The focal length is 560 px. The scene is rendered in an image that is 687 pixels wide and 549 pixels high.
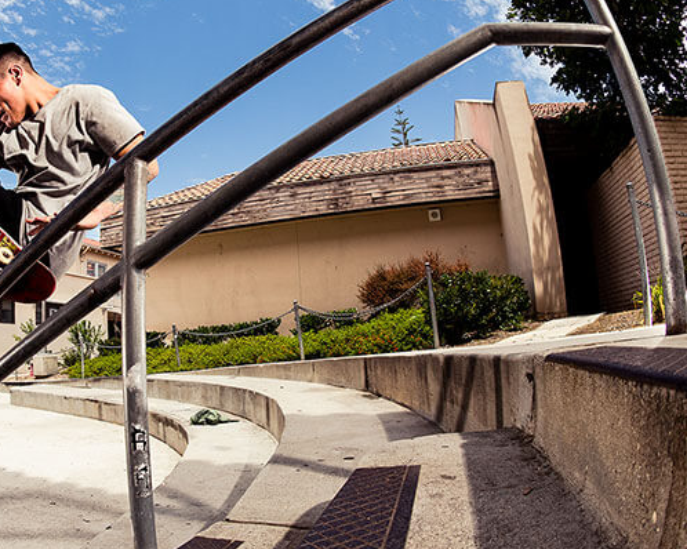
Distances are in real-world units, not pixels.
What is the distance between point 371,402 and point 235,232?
10057 mm

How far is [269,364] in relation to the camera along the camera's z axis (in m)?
8.32

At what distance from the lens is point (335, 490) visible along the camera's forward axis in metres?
1.78

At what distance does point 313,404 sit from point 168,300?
11.0 metres

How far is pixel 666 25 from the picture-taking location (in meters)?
12.5

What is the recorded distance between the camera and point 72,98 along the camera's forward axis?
2.39 m

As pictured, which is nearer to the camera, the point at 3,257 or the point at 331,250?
the point at 3,257

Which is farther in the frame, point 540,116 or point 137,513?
point 540,116

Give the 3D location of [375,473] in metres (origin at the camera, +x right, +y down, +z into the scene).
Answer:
(0.08, 0.52, 1.46)

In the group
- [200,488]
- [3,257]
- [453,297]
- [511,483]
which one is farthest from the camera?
[453,297]

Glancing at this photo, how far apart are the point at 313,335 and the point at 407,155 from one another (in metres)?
7.68

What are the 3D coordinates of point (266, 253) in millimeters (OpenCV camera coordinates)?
(-1924, -521, 13793)

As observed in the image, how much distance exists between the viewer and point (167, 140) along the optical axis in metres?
1.27

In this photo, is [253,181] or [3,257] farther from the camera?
[3,257]

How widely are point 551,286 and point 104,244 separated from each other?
396 inches

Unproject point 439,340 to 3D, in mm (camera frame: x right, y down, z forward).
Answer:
(1503, 1063, 9195)

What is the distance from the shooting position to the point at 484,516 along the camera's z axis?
1.17 m

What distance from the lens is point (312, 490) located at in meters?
1.79

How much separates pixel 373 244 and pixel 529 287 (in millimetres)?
3612

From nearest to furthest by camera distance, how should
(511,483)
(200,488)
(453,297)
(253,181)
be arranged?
(253,181) → (511,483) → (200,488) → (453,297)

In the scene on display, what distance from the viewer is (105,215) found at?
1.80m

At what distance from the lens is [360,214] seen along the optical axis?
13.4 metres

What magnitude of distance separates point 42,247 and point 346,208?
37.4 ft
